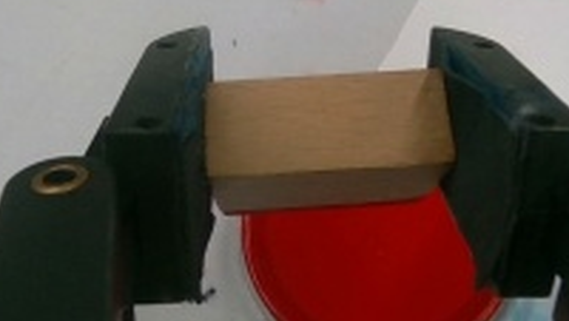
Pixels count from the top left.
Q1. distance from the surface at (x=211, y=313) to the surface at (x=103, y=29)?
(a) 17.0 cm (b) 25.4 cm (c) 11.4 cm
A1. c

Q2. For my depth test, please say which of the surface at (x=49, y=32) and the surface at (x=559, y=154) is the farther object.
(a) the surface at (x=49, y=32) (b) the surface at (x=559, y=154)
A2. a

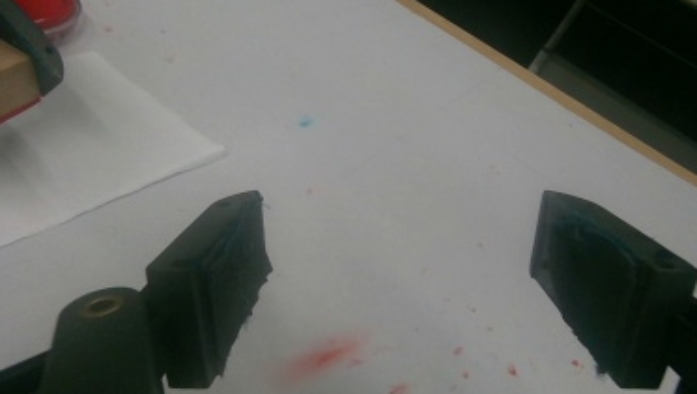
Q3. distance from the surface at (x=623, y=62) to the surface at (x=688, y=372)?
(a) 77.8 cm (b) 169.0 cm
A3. b

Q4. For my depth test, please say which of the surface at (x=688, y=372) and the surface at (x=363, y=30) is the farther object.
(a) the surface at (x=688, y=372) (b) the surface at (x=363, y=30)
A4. b

